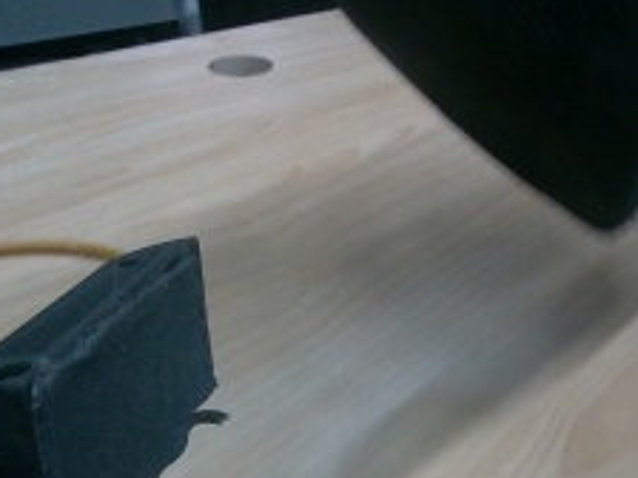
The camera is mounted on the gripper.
The camera is separated from point (434, 453) by 20.1 cm.
In the real scene, point (15, 123) and point (78, 160) are separated by 7.4 cm, point to point.
From the camera, point (15, 123) is more distant than point (135, 396) by 34.4 cm.
